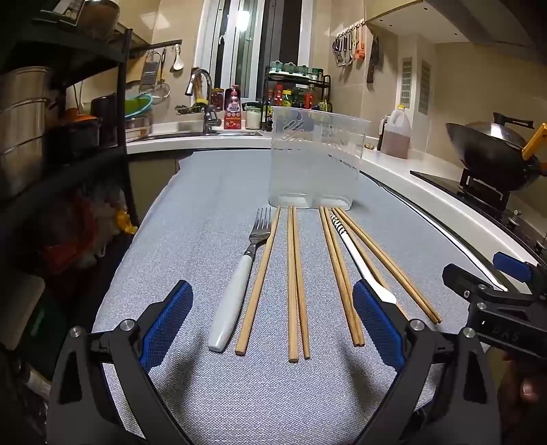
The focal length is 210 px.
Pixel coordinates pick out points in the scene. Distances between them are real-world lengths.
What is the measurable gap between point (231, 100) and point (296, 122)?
105.0 cm

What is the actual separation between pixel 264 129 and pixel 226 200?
94.6 centimetres

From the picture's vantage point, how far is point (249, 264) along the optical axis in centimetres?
19.5

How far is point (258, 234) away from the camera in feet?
0.824

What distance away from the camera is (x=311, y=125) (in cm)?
27.2

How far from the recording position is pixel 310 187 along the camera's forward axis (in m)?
0.323

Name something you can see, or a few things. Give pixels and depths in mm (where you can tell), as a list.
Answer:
- dark shelf rack (121, 94): 515 mm
- striped handle (356, 257): 217 mm
- clear plastic utensil holder (316, 157)
- white-handled fork (236, 288): 171 mm
- grey mat (274, 394): 95 mm

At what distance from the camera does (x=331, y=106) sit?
3.660 feet

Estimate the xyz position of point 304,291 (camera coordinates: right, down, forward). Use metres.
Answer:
(0.027, 0.061, 0.177)

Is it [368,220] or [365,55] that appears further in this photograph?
[365,55]

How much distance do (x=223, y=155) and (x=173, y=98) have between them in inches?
32.92

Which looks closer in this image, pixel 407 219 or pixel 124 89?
pixel 407 219

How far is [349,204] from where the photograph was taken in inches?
13.52

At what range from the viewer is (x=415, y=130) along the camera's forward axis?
30.90 inches

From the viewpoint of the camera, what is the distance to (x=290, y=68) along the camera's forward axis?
98.8cm

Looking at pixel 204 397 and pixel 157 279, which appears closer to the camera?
pixel 204 397

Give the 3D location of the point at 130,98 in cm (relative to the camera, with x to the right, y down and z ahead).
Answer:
(-93.4, -81.2, 95.3)

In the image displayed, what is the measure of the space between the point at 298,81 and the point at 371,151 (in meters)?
0.669
